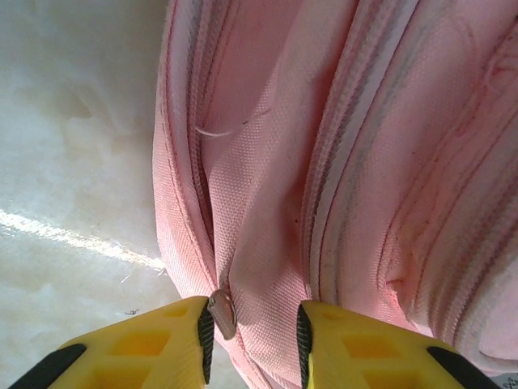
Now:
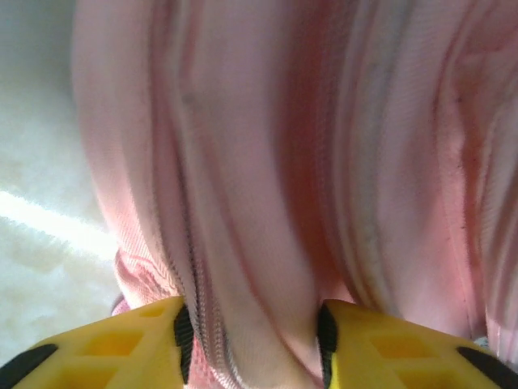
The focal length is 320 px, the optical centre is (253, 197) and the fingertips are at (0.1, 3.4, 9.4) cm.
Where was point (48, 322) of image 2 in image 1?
[47, 338]
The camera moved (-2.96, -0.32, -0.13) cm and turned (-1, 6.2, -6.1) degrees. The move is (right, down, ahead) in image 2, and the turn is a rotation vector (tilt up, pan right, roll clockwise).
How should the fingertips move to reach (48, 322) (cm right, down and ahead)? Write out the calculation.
Same point in image 1: (47, 338)
Lens distortion: small
Corrected for the turn = (47, 338) rotated by (1, -6.2, 6.1) degrees = (-19, 317)
Shift in x = -19 - 48 = -67 px
Pixels from centre = -19 - 253 = -272 px
Depth = (focal length * move right - pixels from centre * move ahead) / shift = (320 * (-2.96) - (-272) * (-0.13)) / (-67) = (-947.2 - 35.36) / (-67) = -982.56 / (-67) = 14.7 cm
Right of the camera: about -9.6 cm
Down from the camera: about 5.9 cm
Offset = (right, down, depth) - fingertips = (-9.6, 5.9, 14.7) - (0.1, 3.4, 9.4) = (-9.7, 2.5, 5.3) cm
Would closing now pinch that exact spot? no
